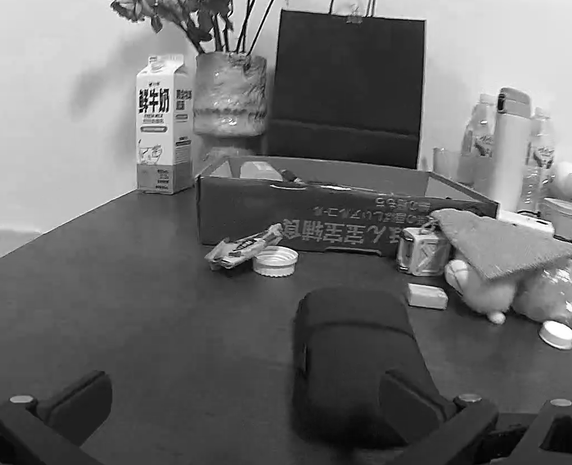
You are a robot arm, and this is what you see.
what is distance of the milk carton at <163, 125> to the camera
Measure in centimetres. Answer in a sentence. I'd estimate 63.6 cm.
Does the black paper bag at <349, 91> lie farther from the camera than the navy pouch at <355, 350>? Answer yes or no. yes
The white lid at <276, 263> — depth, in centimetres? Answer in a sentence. Its depth is about 36.0 cm.
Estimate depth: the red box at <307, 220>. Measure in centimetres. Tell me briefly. About 42.4 cm from the camera.
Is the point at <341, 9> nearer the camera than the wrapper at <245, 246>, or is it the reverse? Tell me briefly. The wrapper at <245, 246>, it seems.
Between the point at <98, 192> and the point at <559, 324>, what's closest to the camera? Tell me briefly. Looks like the point at <559, 324>.
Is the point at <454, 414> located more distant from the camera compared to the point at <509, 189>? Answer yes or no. no
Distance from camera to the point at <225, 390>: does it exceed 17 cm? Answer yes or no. yes
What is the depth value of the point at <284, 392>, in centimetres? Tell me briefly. Depth: 21.4 cm.
